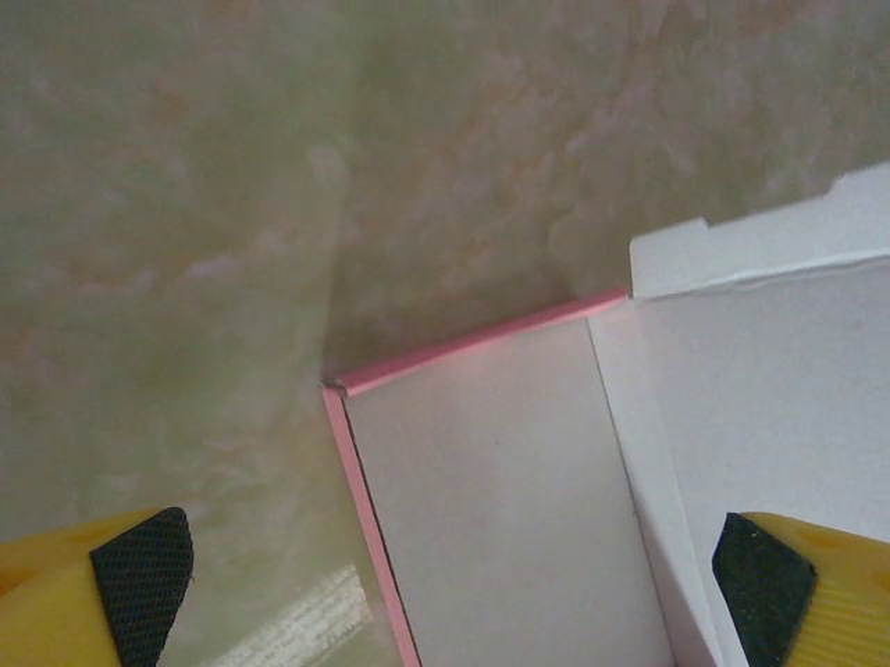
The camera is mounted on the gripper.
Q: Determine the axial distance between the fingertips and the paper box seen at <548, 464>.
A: 11.5 centimetres
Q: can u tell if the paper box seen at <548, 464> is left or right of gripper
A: right
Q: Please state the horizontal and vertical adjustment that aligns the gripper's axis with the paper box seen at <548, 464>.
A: right by 4.3 centimetres / down by 9.7 centimetres
